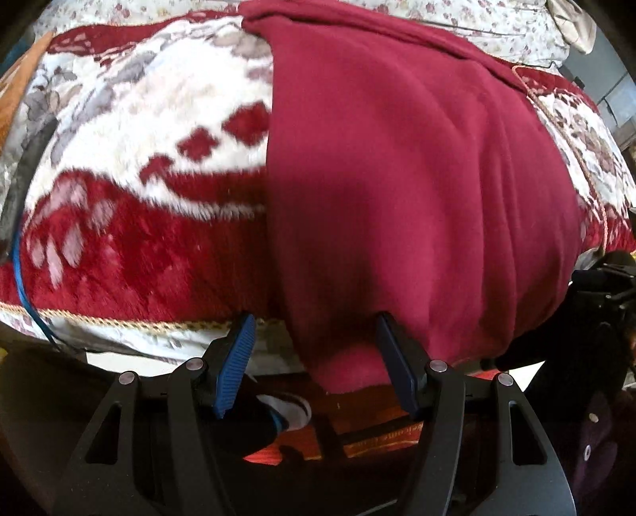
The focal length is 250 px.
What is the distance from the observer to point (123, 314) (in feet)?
0.352

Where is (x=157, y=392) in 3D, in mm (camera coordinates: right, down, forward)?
(-54, 46, 62)

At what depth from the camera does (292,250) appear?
0.112 meters

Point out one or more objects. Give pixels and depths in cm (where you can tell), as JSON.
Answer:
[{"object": "floral sheet", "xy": [496, 35]}, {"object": "shoe", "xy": [287, 408]}, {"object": "dark red garment", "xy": [398, 178], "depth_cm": 11.3}, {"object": "blue cable", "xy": [19, 286]}, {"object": "red mat", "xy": [379, 434], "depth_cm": 34.2}]

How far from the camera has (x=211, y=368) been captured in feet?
0.243

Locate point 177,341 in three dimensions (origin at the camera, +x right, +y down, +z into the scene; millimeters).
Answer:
(-85, 50, 128)

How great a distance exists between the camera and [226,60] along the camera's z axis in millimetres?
128

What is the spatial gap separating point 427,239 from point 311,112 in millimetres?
91

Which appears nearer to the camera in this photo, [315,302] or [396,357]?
[396,357]

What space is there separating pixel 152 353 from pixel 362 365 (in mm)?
136

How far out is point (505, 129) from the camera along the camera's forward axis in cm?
13.2

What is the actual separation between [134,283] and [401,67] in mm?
225

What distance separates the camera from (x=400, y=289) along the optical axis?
11.4 centimetres

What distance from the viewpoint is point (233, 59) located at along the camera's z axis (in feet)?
0.421

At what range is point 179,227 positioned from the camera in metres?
0.107

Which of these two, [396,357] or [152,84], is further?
[152,84]

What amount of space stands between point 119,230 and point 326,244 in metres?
0.110
